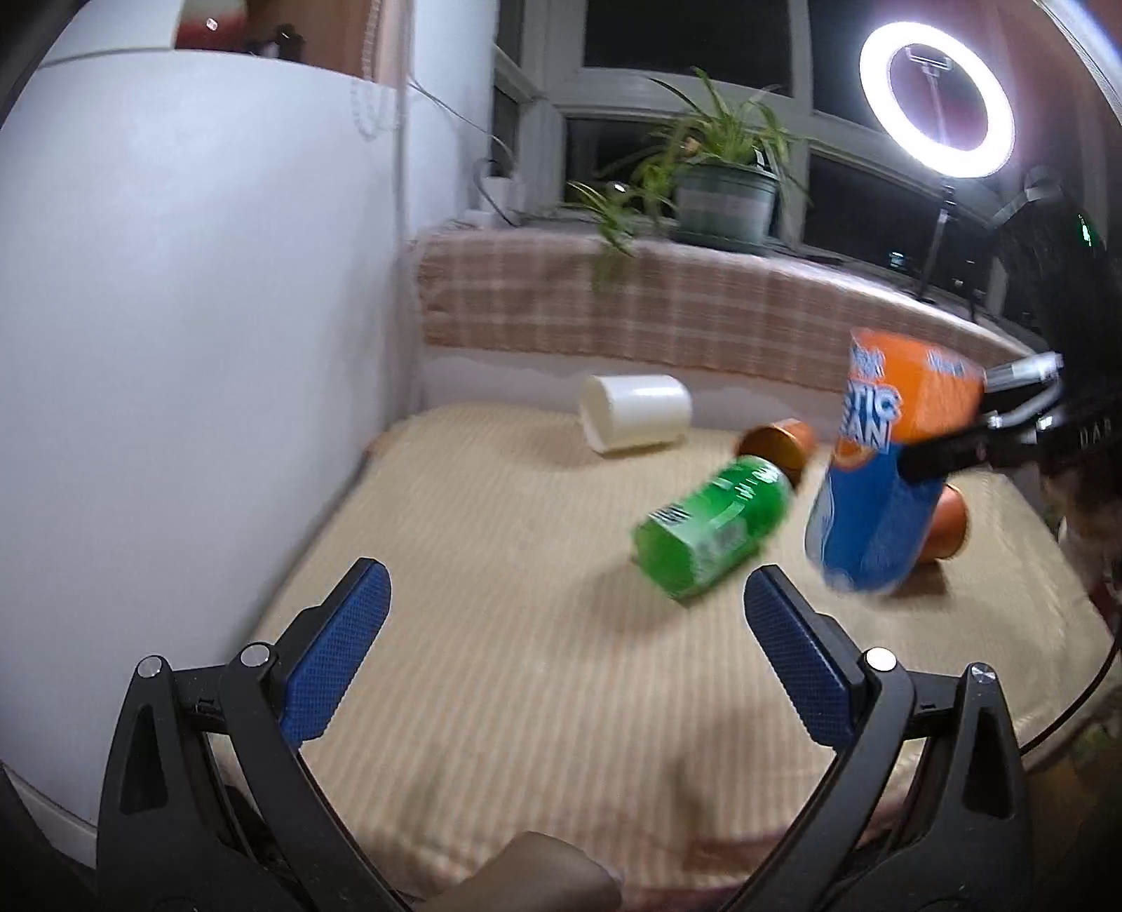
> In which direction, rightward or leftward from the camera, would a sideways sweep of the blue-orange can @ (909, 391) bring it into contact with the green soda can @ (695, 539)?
leftward
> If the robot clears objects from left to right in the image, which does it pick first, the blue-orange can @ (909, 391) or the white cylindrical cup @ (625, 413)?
the white cylindrical cup
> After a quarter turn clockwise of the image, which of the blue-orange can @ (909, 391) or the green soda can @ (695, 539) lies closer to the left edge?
the green soda can
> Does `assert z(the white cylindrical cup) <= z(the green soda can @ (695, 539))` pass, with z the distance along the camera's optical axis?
no
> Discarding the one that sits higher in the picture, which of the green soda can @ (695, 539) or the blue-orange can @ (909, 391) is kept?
the green soda can
